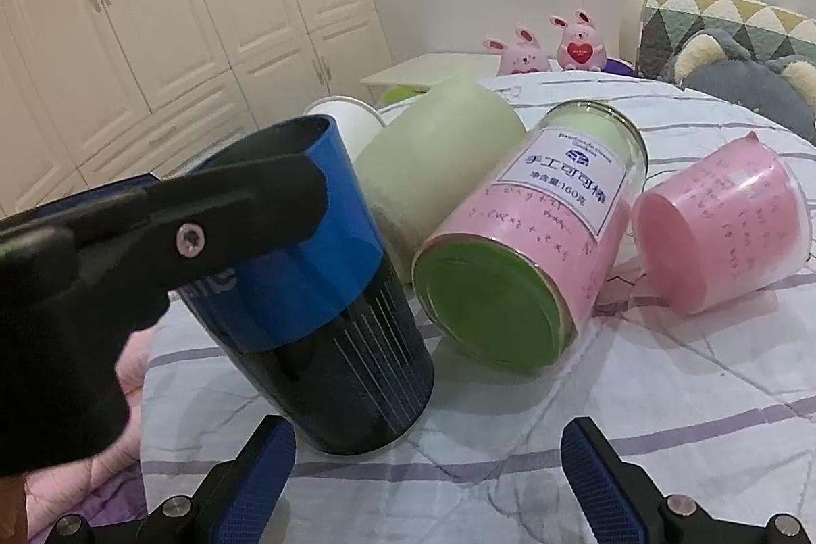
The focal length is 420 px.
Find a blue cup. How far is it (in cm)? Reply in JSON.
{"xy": [315, 319], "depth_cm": 10.7}
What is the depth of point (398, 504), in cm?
13.6
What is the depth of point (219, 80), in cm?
144.9
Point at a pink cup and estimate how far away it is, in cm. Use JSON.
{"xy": [721, 230], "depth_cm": 12.6}
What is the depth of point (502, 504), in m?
0.127
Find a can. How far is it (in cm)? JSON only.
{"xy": [510, 276], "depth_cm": 12.8}
